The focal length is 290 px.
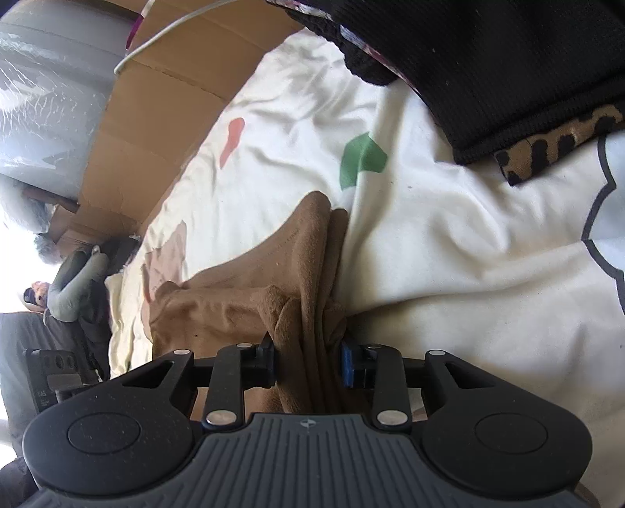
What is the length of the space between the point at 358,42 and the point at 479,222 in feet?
0.33

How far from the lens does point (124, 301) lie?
0.57 meters

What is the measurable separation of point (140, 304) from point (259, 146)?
0.38 m

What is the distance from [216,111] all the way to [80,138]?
1.178 ft

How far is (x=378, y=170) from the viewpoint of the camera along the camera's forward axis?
160 millimetres

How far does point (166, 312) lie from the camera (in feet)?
0.68

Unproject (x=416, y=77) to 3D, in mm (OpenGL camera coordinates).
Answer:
(47, 86, -106)

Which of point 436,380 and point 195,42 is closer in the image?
point 436,380

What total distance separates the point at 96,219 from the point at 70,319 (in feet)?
0.99

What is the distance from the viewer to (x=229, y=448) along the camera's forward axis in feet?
0.15

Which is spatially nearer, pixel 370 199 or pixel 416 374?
pixel 416 374

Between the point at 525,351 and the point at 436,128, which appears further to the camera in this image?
the point at 436,128

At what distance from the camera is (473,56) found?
0.278ft

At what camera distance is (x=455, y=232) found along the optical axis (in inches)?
4.69

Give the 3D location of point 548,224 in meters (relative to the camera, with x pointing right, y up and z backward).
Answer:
(0.096, 0.017, -0.088)

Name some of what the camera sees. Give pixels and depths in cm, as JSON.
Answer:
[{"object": "brown garment", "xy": [234, 309], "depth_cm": 16.4}, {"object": "black garment", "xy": [488, 59], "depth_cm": 8.1}]

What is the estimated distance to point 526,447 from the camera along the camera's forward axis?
0.04 m

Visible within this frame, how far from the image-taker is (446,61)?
9.3 cm
